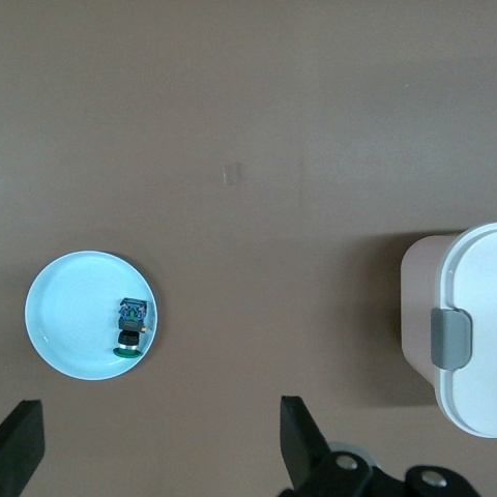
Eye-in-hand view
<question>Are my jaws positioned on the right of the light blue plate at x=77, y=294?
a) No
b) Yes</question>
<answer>b</answer>
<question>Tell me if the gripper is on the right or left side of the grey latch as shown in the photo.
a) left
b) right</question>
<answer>a</answer>
